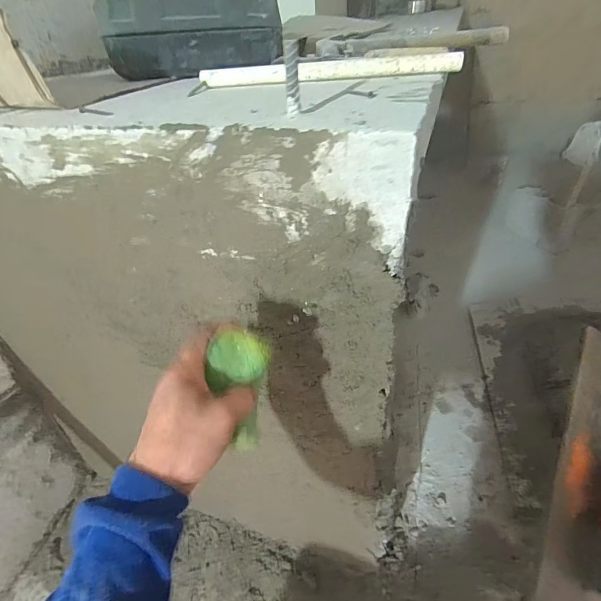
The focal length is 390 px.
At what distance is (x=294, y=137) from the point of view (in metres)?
0.312

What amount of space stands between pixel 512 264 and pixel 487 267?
10.7cm

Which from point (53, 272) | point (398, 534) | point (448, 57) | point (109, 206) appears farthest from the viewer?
point (398, 534)

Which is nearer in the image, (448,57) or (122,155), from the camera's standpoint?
(122,155)

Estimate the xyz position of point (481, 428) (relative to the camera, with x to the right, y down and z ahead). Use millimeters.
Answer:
(470, 333, 1004)

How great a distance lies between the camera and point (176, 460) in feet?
0.865

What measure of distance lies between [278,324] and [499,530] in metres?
0.732

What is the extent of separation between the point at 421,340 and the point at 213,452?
110.1 cm

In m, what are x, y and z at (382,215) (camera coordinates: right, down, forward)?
(0.069, -0.072, 0.327)

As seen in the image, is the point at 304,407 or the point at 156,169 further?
the point at 304,407

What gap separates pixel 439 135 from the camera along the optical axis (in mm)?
2405

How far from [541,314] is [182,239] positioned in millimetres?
1186

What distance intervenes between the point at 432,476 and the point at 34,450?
88.4 centimetres

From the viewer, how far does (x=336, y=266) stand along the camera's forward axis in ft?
1.208

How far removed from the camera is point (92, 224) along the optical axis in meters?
0.450

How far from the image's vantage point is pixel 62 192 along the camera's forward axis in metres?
0.433

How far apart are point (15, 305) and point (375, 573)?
0.829m

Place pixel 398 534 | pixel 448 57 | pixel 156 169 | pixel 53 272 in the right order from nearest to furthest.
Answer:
1. pixel 156 169
2. pixel 448 57
3. pixel 53 272
4. pixel 398 534

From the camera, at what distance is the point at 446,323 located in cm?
132.2

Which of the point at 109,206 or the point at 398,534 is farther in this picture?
the point at 398,534

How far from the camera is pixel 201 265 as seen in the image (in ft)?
1.390

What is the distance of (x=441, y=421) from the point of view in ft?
3.383

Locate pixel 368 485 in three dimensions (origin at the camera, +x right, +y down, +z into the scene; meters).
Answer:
(0.103, 0.279, 0.585)
